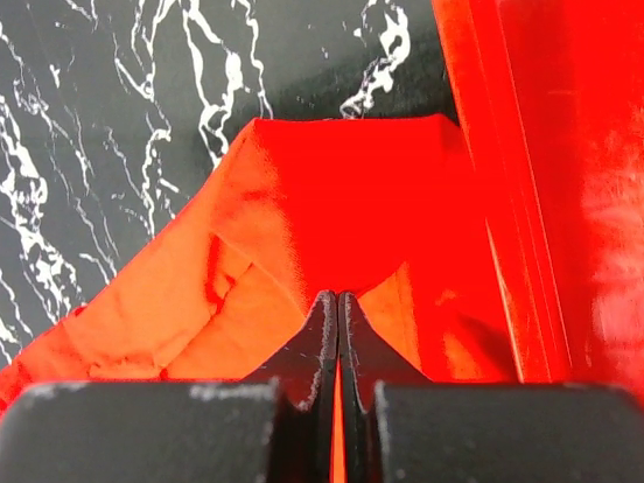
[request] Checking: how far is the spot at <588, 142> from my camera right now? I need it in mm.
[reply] That's 219 mm.
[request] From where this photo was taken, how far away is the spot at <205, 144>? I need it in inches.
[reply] Close to 12.4 in.
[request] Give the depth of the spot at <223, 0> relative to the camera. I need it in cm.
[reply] It's about 28.4 cm away.
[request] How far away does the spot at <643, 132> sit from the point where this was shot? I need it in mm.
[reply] It's roughly 208 mm from the lens.
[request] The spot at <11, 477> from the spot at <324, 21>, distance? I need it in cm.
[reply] Close to 27.2 cm.
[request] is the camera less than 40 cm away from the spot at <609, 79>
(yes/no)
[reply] Yes.
